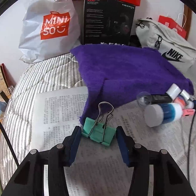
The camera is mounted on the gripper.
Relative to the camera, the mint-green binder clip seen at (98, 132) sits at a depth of 4.4 inches.
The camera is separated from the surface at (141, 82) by 5.9 inches.
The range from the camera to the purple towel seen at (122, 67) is 9.4 inches.
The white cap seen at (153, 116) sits 4.6 inches from the camera.
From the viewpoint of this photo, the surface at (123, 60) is 10.7 inches away.
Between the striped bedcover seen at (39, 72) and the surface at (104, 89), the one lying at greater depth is the striped bedcover seen at (39, 72).
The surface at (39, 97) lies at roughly 6.1 inches from the camera.
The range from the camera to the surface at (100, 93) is 5.2 inches.
